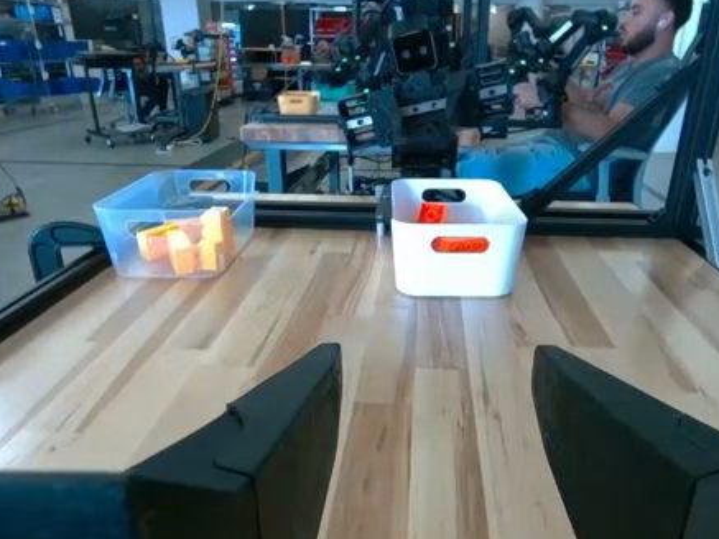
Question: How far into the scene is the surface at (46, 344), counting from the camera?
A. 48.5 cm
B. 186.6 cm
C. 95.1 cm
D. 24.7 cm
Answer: A

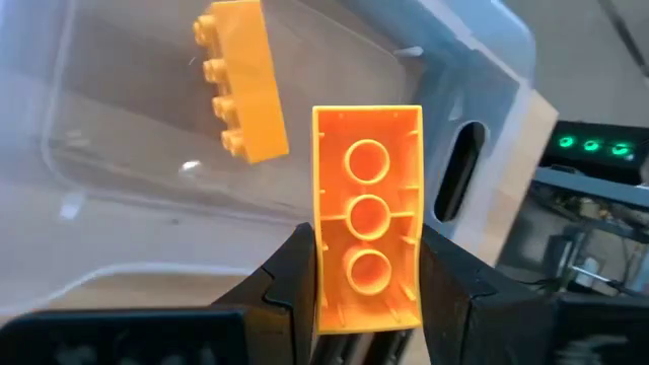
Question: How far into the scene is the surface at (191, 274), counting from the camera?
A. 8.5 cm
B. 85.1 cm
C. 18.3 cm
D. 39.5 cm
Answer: C

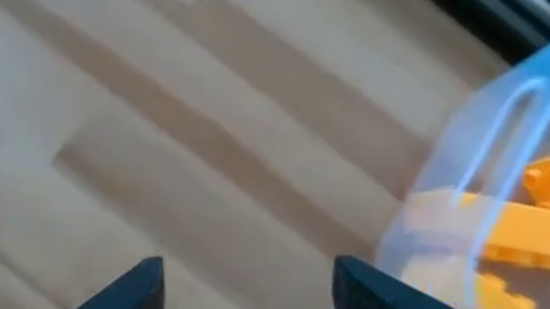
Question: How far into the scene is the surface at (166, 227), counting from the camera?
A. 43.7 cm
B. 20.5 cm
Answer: B

